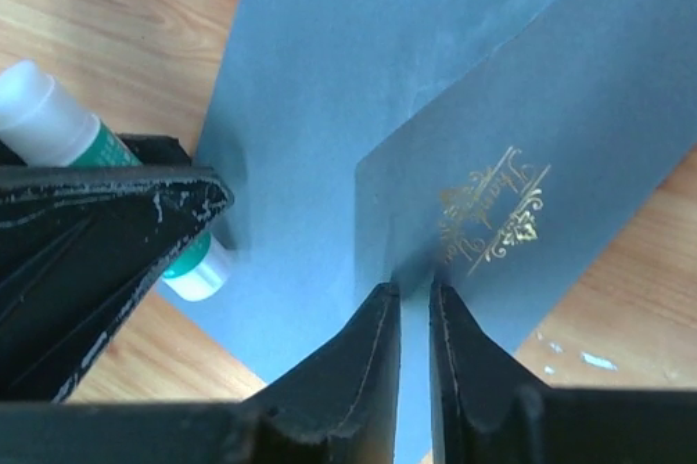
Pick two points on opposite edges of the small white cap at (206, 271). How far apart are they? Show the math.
Physical size ≈ 1.9 cm
Endpoints: (178, 295), (229, 252)
Size in pixels = √((229 - 178)² + (295 - 252)²) = 67 px
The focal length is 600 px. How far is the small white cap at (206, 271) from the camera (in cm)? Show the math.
Distance = focal length · physical size / size in pixels = 600 · 1.9 / 67 = 17.0 cm
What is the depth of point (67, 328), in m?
0.142
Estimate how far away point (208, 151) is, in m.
0.176
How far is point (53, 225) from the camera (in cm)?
13.0
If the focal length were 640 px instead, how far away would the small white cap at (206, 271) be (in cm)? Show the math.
Distance = focal length · physical size / size in pixels = 640 · 1.9 / 67 = 18.1 cm
